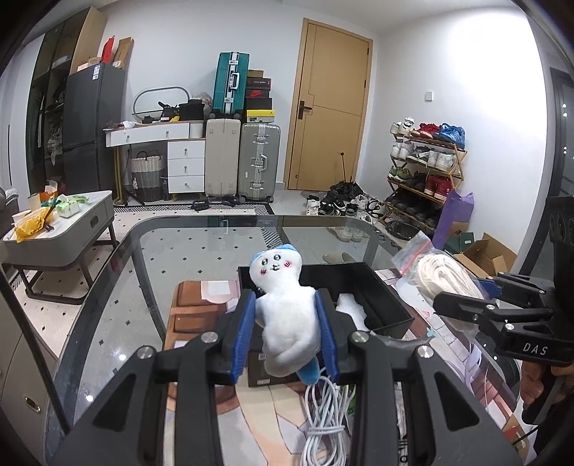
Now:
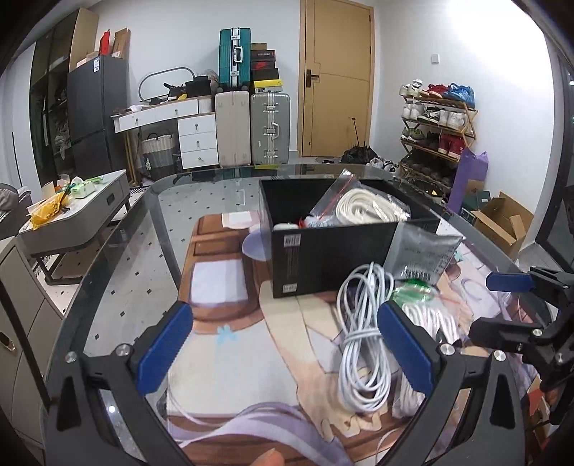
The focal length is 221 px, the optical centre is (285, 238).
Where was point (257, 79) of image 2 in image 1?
[250, 107]
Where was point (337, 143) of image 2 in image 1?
[323, 178]
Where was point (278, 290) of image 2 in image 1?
[253, 381]
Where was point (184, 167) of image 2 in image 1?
[169, 191]
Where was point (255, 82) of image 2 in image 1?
[248, 111]
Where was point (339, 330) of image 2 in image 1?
[305, 418]
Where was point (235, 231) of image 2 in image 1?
[214, 305]
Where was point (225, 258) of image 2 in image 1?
hidden
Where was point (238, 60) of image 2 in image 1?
[233, 86]
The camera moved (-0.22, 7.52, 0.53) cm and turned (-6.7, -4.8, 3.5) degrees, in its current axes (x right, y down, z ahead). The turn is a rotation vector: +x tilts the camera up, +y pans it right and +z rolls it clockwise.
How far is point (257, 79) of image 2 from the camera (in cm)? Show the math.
In image 1: (250, 107)
Lens distortion: too large to triangulate
Estimated depth ≈ 159.1 cm
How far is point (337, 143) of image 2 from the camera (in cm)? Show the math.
In image 1: (323, 178)
Lens distortion: too large to triangulate
Estimated depth ≈ 246.6 cm
